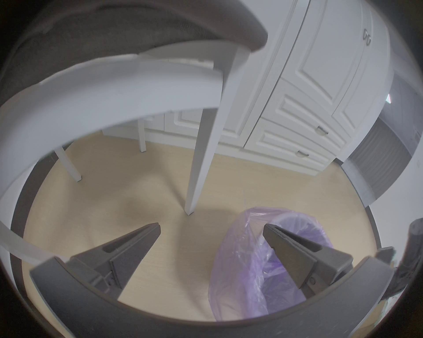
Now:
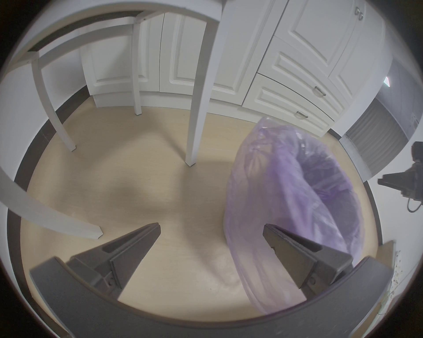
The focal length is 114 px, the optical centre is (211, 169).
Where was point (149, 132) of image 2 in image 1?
[152, 174]
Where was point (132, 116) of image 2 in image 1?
[136, 152]
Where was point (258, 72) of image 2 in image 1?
[261, 117]
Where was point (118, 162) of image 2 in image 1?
[121, 204]
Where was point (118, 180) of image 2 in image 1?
[121, 223]
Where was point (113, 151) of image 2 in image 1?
[117, 191]
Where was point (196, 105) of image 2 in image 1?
[193, 178]
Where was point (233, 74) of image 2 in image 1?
[236, 119]
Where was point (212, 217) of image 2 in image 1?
[205, 265]
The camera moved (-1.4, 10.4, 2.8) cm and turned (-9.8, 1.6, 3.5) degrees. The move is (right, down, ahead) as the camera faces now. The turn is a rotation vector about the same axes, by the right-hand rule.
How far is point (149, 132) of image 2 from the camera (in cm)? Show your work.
In image 1: (152, 174)
Lens distortion: too large to triangulate
Estimated depth ~ 40.2 cm
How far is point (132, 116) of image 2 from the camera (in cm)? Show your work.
In image 1: (136, 152)
Lens distortion: too large to triangulate
Estimated depth ~ 43.5 cm
